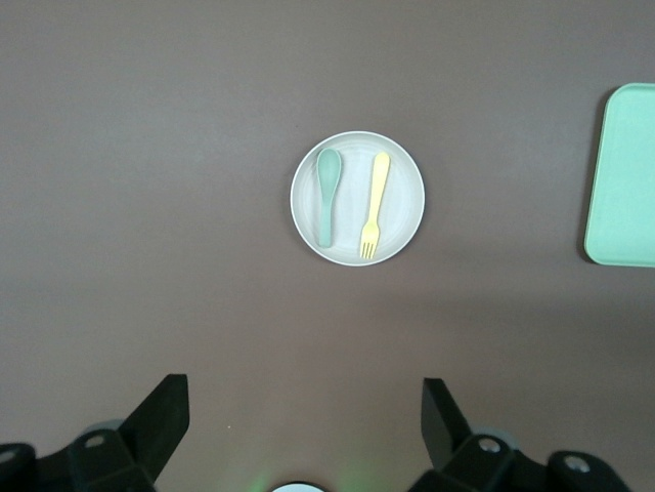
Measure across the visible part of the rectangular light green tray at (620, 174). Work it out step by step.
Real size ≈ 26.6 cm
Edge pixels: (619, 88), (619, 265)
Apparent size = 265 - 88 = 177 px
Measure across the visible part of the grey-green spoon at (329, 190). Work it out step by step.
Real size ≈ 14.5 cm
Edge pixels: (329, 149), (329, 245)
Apparent size = 245 - 149 = 96 px
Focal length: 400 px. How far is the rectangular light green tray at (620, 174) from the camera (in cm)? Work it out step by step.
Distance from the camera = focal length · real size / apparent size = 400 · 26.6 / 177 = 60.1 cm
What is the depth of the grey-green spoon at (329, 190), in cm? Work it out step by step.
Distance from the camera = focal length · real size / apparent size = 400 · 14.5 / 96 = 60.4 cm
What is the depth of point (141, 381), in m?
0.662
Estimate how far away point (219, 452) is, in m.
0.677
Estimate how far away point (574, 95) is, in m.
0.584
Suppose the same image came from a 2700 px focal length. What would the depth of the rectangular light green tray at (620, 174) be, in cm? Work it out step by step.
Distance from the camera = focal length · real size / apparent size = 2700 · 26.6 / 177 = 405.8 cm
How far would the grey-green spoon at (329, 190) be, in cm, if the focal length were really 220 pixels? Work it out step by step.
Distance from the camera = focal length · real size / apparent size = 220 · 14.5 / 96 = 33.2 cm
